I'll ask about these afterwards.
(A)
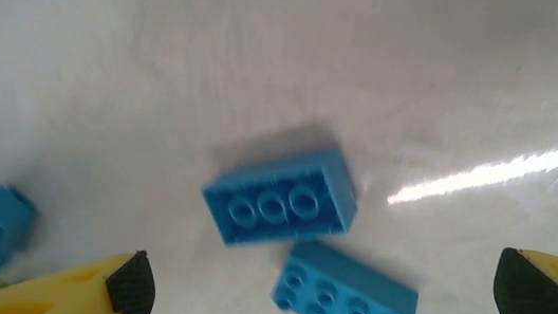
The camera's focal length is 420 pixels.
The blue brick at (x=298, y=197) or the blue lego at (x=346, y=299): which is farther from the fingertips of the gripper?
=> The blue lego
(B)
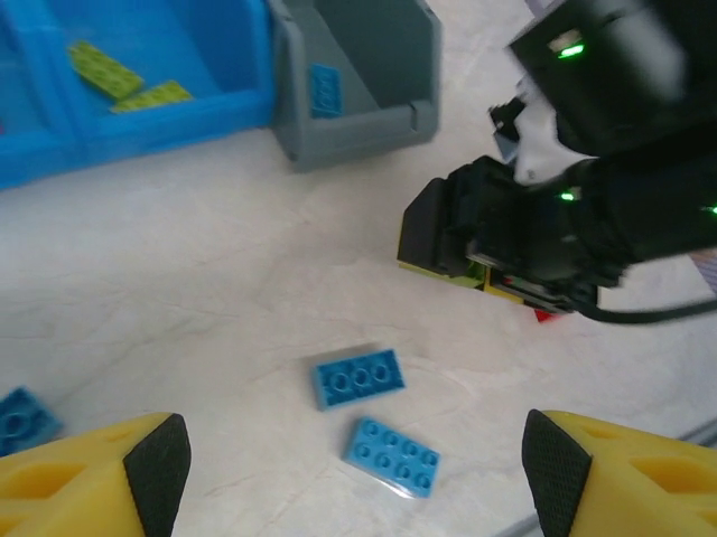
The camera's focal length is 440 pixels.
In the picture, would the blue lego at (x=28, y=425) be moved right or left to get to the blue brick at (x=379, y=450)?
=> Right
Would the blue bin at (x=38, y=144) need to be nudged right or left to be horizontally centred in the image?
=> Right
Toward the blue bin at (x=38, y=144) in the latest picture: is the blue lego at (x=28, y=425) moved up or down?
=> Up
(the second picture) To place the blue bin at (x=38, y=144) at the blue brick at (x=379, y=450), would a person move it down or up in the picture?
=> Down
